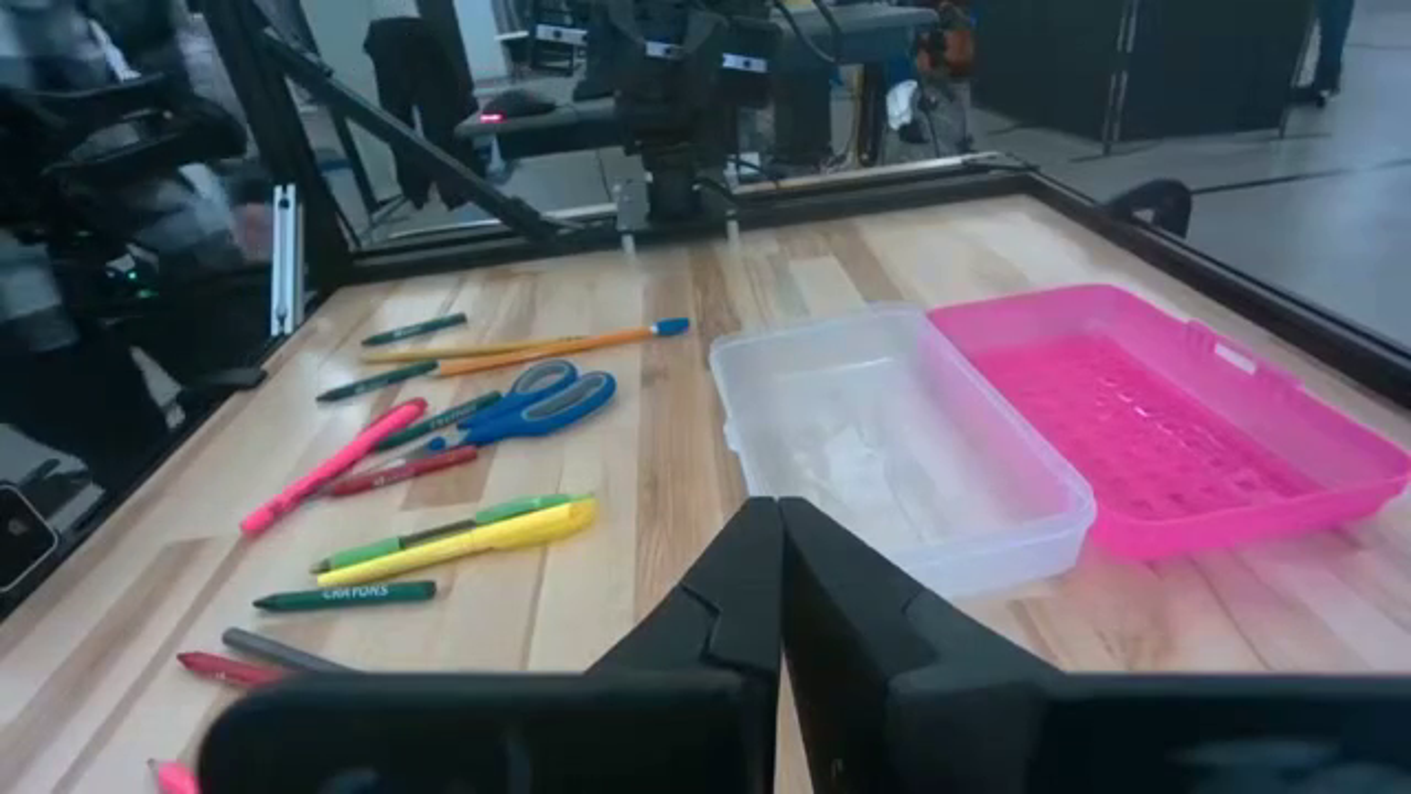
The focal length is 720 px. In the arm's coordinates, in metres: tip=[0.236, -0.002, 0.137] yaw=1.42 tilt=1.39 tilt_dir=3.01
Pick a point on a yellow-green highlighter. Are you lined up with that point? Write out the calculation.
Yellow-green highlighter: at (457, 537)
Going straight down, the gripper lands: below the picture
Error right in the picture ≈ -0.149 m
Error up in the picture ≈ 0.187 m
Picture right, in the arm's axes = (cos(yaw), sin(yaw)) = (cos(1.42), sin(1.42)) = (0.150, 0.989)
Picture up, in the arm's axes = (-sin(yaw), cos(yaw)) = (-0.989, 0.150)
Move = error right × picture right + error up × picture up = -0.149 × (0.150, 0.989) + 0.187 × (-0.989, 0.150) = (-0.207, -0.119) m
New position = tip + move = (0.236, -0.002) + (-0.207, -0.119) = (0.029, -0.121) m
Distance to move = √((-0.207)² + (-0.119)²) = 0.239 m
Lined up (within 0.02 m)? 0.239 ≥ 0.02, so no
